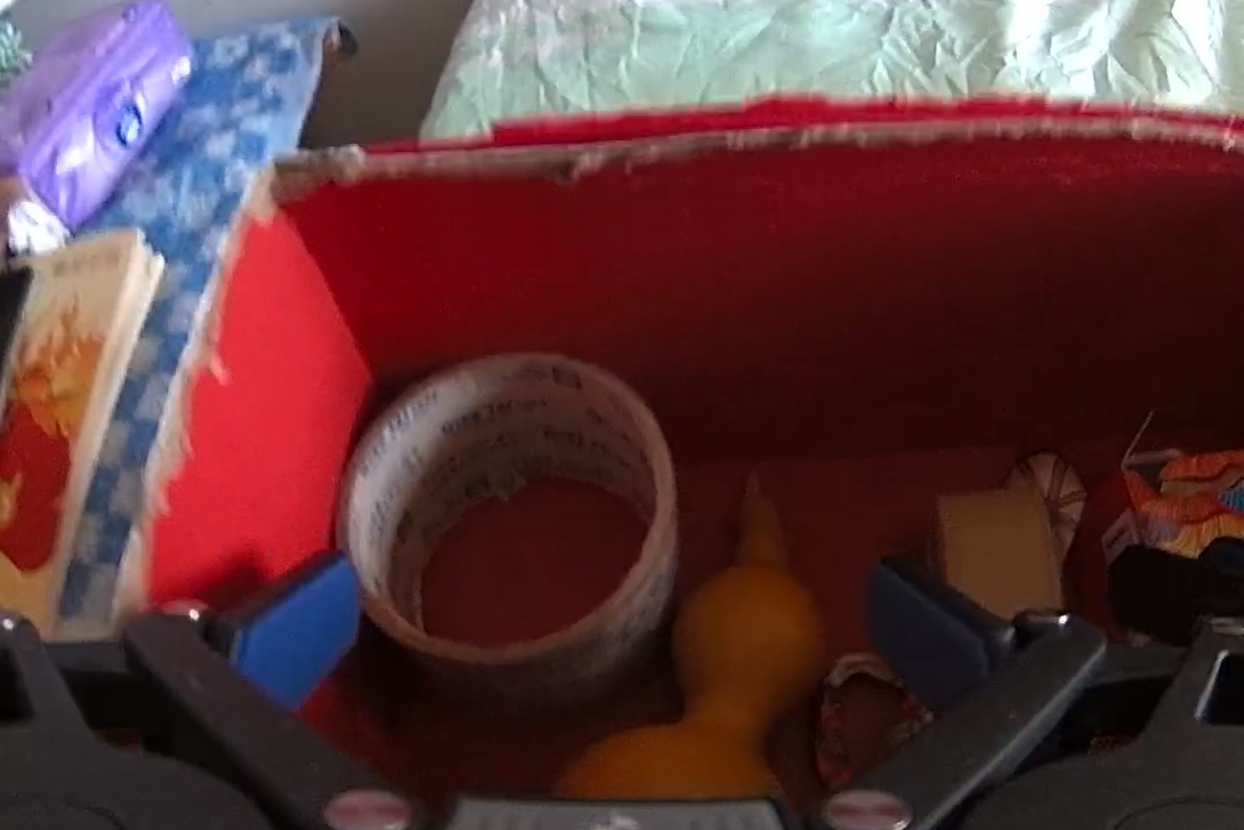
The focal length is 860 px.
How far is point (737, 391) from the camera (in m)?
0.230
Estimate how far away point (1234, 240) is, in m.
0.178
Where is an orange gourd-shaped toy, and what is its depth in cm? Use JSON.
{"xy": [751, 633], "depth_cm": 19.2}
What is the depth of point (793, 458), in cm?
25.8
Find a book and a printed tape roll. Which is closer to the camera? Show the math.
Book: pixel (91, 292), depth ≈ 32.9 cm
Printed tape roll: pixel (484, 426), depth ≈ 23.3 cm
Comparison: 23.3 < 32.9
Answer: printed tape roll
